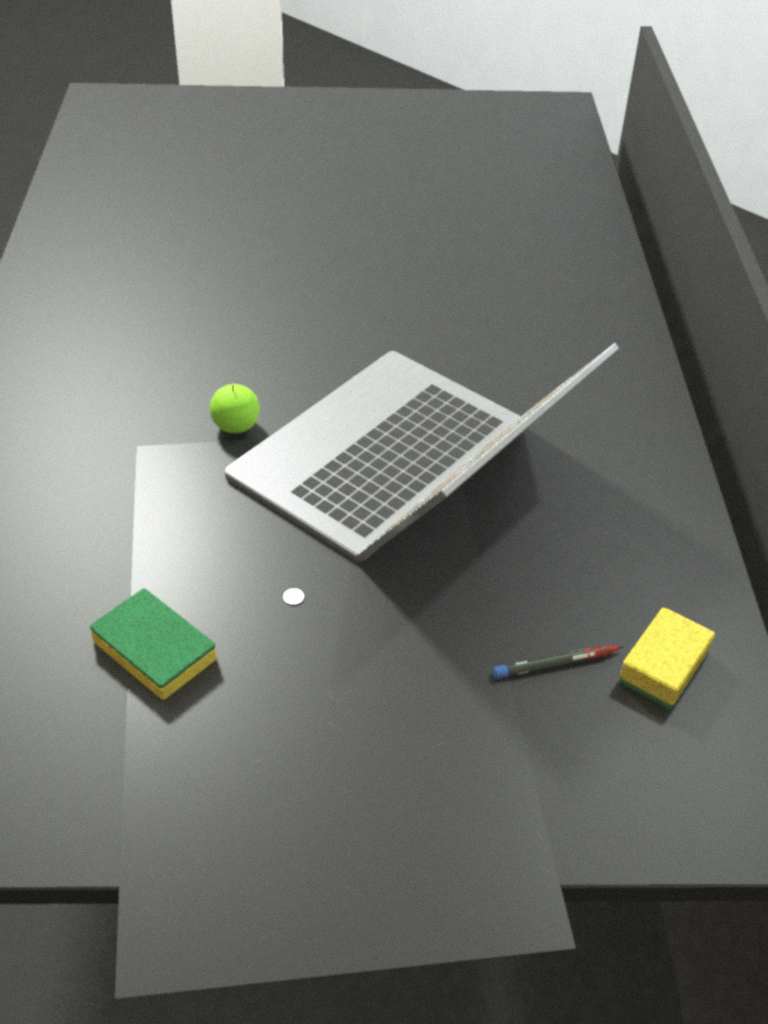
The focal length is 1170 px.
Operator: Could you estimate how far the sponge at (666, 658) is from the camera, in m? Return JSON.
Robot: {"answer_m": 1.15}
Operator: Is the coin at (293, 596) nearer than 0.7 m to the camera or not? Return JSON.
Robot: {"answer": false}
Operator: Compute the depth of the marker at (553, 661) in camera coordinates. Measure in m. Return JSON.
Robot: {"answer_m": 1.17}
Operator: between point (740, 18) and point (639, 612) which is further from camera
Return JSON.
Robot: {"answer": "point (740, 18)"}
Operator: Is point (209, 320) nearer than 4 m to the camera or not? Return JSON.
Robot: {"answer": true}
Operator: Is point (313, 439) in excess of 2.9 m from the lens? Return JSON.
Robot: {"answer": false}
